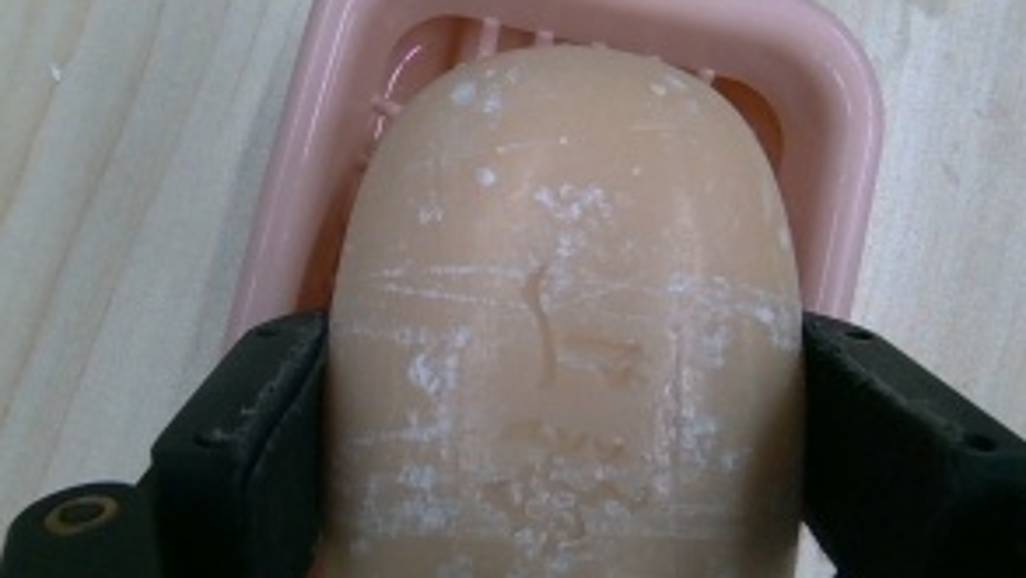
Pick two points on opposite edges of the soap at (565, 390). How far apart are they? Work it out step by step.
Actual span: about 5.2 cm
Opposite edges: (327, 390), (800, 390)
Span in the image = 800 - 327 = 473 px
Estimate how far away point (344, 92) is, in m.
0.11
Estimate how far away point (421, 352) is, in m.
0.08
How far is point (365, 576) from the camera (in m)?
0.08
